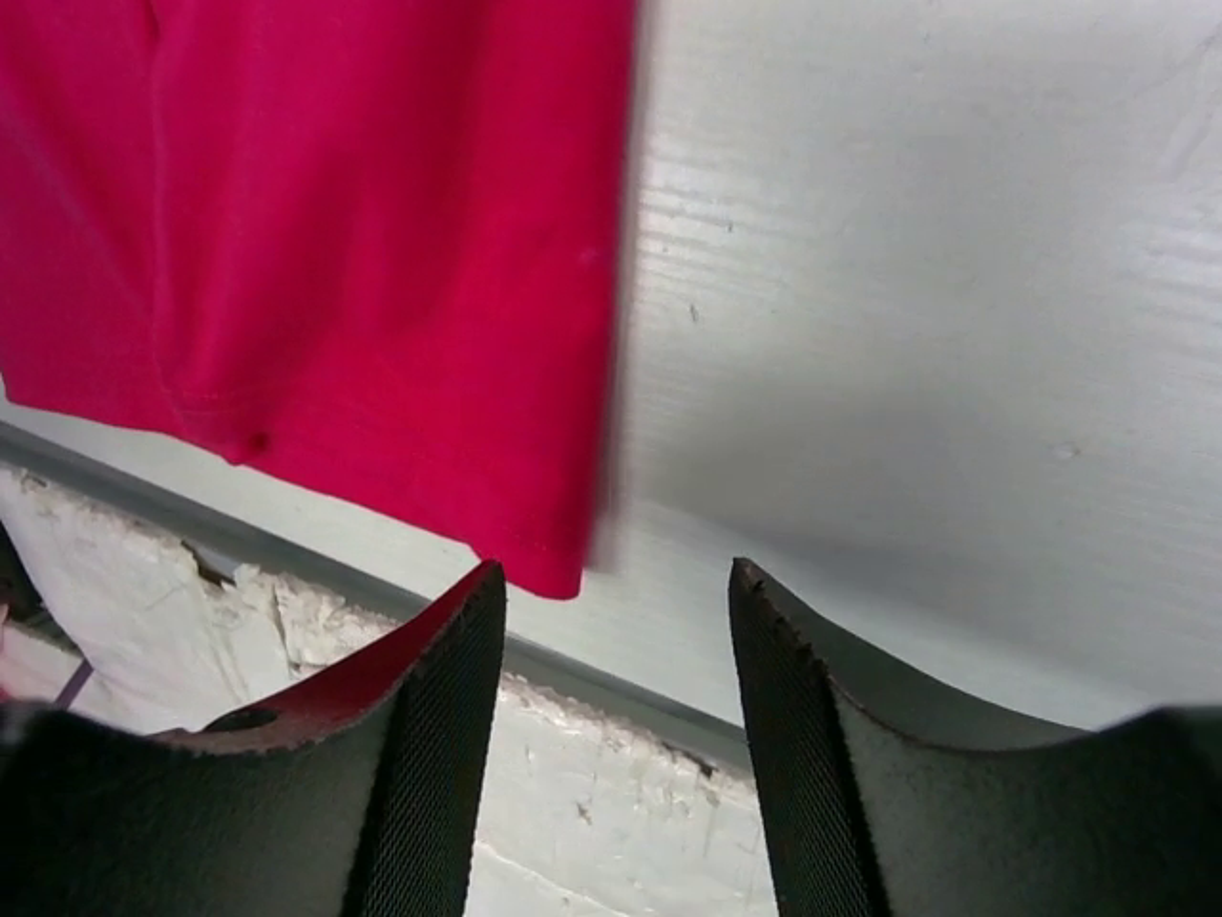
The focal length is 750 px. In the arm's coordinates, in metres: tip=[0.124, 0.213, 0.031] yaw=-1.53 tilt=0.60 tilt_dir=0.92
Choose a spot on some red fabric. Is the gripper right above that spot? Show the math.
Red fabric: pixel (308, 230)
Spot straight below the gripper: (671, 503)
Gap right in the picture ≈ -0.083 m
Gap up in the picture ≈ 0.054 m
Picture right, in the arm's axes = (cos(yaw), sin(yaw)) = (cos(-1.53), sin(-1.53)) = (0.041, -0.999)
Picture up, in the arm's axes = (-sin(yaw), cos(yaw)) = (0.999, 0.041)
Move = gap right × picture right + gap up × picture up = -0.083 × (0.041, -0.999) + 0.054 × (0.999, 0.041) = (0.051, 0.085) m
New position = tip + move = (0.124, 0.213) + (0.051, 0.085) = (0.175, 0.298) m
Length of the move = √(0.051² + 0.085²) = 0.099 m
Lined up (within 0.02 m)? 0.099 ≥ 0.02, so no
